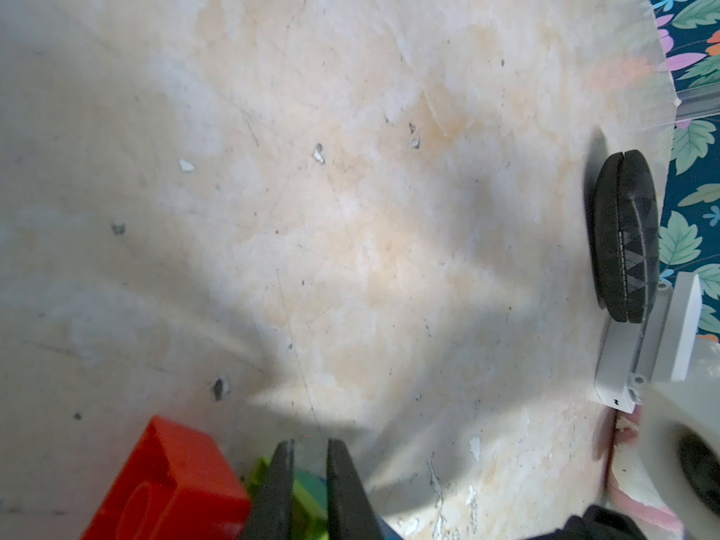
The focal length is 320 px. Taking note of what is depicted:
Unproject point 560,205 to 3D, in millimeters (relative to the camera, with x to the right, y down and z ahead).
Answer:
(150, -46, 270)

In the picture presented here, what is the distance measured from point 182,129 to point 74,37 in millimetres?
27

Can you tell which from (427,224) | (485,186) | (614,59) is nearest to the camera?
(427,224)

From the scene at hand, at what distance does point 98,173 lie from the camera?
0.229ft

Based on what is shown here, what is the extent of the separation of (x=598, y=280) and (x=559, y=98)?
18.6 centimetres

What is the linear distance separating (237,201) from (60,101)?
4.5 cm

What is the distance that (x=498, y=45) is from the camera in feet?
0.63

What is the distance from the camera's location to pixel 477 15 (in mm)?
175

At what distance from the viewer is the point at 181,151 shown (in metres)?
0.08

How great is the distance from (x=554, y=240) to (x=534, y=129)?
0.269ft

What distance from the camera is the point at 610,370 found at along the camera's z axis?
0.37 m

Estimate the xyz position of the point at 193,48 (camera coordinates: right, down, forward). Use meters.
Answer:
(-0.045, -0.056, 0.083)

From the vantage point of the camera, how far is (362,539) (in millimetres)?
61

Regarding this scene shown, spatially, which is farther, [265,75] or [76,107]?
[265,75]

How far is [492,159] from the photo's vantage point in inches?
7.70

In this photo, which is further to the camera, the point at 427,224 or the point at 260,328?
the point at 427,224

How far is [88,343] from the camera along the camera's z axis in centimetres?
7.0
